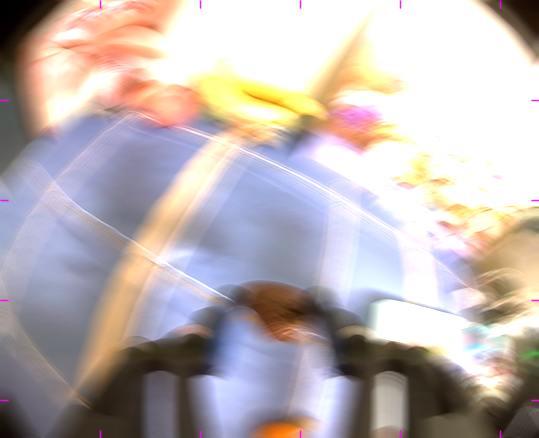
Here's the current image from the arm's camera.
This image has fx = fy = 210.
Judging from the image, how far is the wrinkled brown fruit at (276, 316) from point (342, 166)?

Just about 33.9cm.

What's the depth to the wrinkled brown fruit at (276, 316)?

Roughly 10.4cm.

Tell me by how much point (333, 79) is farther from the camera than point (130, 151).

5.2cm behind.

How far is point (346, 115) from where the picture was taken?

That's 29.4cm.

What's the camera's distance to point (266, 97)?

Its depth is about 30.5cm.

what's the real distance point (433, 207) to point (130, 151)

Roughly 60.2cm.

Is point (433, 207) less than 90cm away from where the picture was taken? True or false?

True.

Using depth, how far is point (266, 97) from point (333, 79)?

Looks like 14.5cm.

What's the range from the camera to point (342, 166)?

Maybe 36.2cm.

